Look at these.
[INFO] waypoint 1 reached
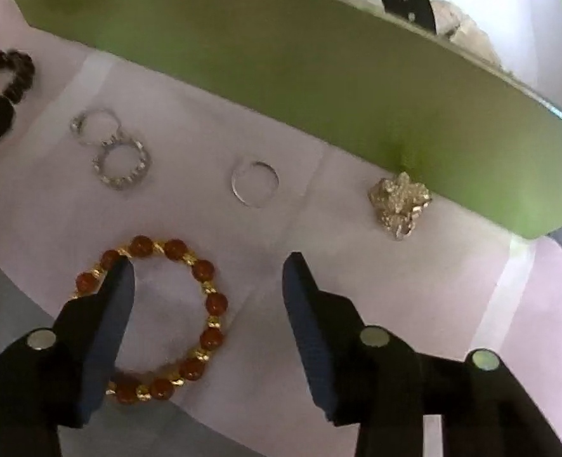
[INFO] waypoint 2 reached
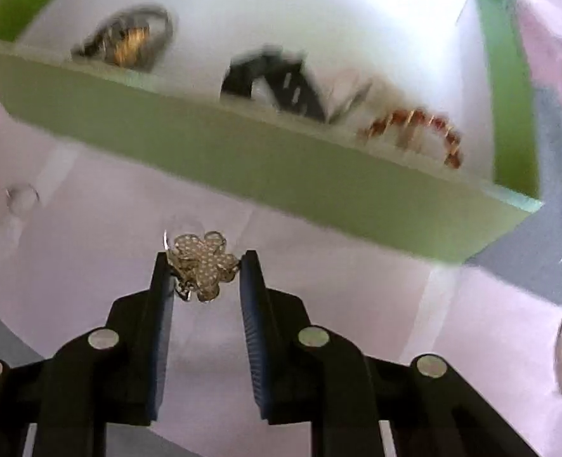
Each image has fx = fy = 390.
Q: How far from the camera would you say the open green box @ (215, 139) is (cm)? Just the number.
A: 14.4
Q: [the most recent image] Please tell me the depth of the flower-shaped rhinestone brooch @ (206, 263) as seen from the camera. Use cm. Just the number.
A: 11.9
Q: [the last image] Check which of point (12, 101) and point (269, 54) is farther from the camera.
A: point (12, 101)
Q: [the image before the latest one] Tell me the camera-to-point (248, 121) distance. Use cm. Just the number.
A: 15.2
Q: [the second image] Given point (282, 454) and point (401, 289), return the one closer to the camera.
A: point (282, 454)
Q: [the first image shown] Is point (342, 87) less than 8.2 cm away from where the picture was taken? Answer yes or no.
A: No.
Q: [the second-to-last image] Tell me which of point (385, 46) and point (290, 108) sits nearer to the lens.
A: point (385, 46)
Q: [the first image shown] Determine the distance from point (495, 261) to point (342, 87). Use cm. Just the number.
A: 10.2
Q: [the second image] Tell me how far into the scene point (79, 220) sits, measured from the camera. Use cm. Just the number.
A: 17.6
